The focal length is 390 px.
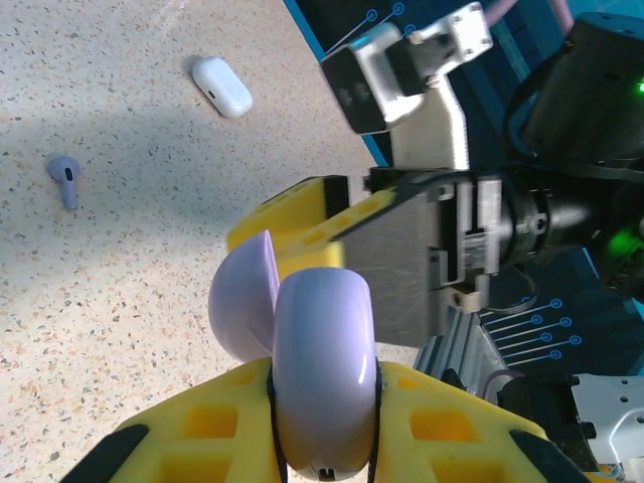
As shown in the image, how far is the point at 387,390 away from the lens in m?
0.074

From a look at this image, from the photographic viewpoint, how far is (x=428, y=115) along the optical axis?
0.178 meters

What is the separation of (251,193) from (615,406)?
0.370m

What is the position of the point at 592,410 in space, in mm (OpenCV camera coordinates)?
(238, 149, 341)

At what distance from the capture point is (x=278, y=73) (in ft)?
1.619

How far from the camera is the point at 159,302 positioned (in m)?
0.249

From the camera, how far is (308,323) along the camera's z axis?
0.231 ft

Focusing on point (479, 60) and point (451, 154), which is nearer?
point (451, 154)

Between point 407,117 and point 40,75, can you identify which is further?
point 40,75

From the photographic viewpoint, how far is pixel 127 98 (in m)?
0.294

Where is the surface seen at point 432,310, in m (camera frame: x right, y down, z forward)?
(0.043, 0.027, 0.152)

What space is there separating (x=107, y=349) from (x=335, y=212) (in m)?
0.147

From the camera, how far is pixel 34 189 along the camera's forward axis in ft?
0.716

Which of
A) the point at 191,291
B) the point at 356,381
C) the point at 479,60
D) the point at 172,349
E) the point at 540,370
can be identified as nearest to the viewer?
the point at 356,381

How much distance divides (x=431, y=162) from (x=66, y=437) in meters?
0.218

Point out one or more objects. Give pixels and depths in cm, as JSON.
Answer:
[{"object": "open purple case", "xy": [322, 337], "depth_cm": 6.9}]

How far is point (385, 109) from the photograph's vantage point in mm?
172

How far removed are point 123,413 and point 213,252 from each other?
0.415 ft
